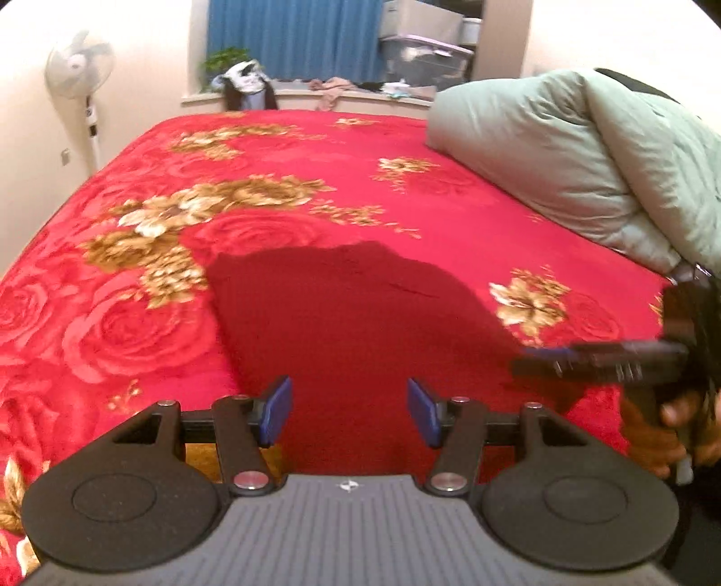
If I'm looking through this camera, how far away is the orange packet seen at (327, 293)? I don't see any orange packet in this image.
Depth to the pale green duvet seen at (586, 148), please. 0.668 m
